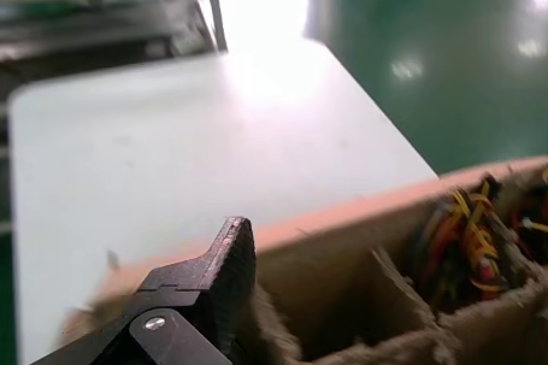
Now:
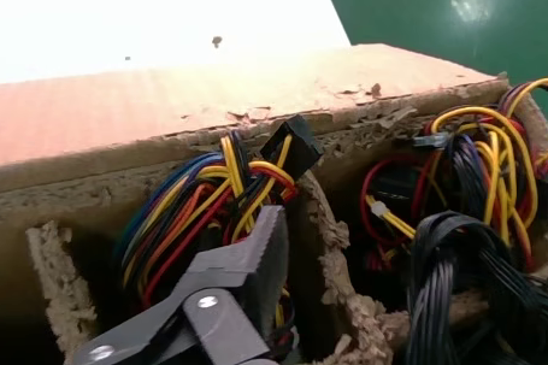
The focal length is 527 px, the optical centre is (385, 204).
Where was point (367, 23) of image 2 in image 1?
hidden
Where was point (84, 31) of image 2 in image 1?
[273, 206]
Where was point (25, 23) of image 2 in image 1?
[237, 207]
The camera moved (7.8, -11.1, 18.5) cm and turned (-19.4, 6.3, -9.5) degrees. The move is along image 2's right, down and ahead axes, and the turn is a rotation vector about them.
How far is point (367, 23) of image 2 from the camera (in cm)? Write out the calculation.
Match in image 1: hidden, so can't triangulate
Depth ~ 156.4 cm
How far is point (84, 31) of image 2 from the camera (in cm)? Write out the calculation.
Match in image 1: (273, 206)
Lens distortion: small
Without the rotation = (273, 206) rotated by (19.4, -6.3, 9.5) degrees = (218, -8)
Disparity in x = 218 - 84 = 134 px
Pixels from centre = 218 - 385 = -167 px
Depth = (focal length * move right - pixels from centre * move ahead) / disparity = (527 * 7.8 - (-167) * 18.5) / 134 = (4110.6 - (-3089.5)) / 134 = 7200.1 / 134 = 53.7 cm
